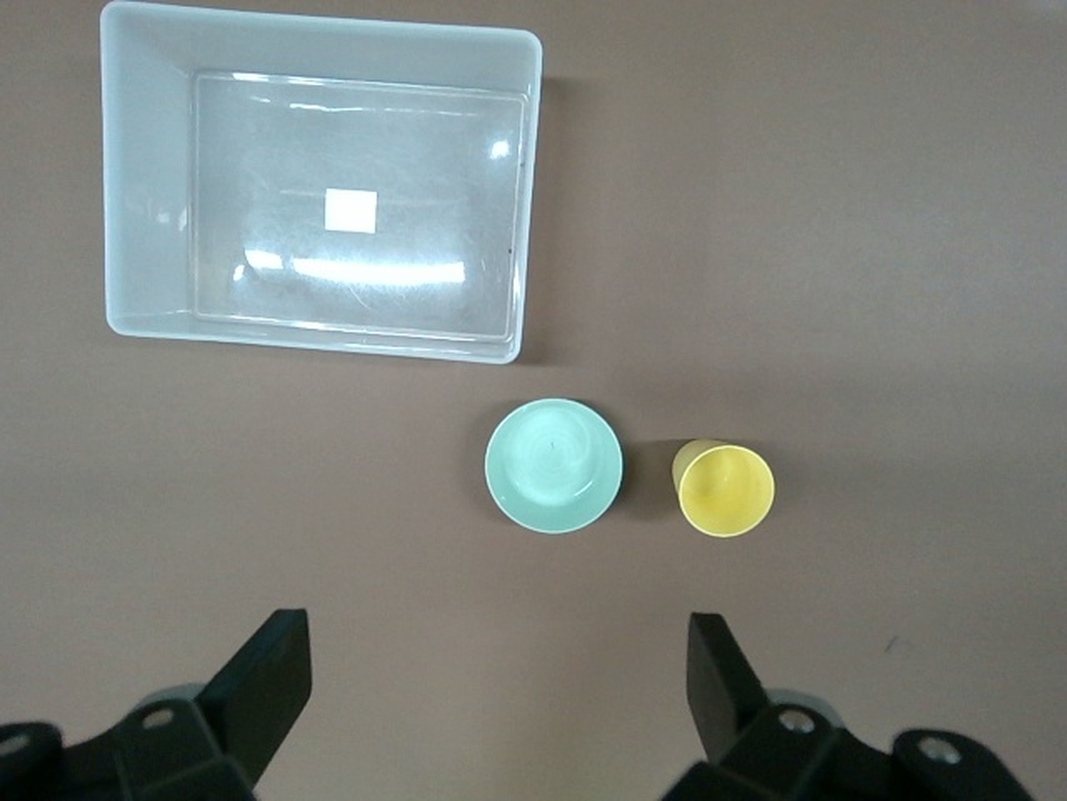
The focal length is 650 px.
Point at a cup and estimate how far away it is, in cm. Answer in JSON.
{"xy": [724, 489], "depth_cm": 58.0}
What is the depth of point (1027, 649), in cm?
62.8
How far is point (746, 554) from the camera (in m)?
0.618
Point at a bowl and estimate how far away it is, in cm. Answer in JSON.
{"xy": [554, 464], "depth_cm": 60.6}
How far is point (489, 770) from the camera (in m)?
0.653
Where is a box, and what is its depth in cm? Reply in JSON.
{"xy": [317, 179], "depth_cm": 57.2}
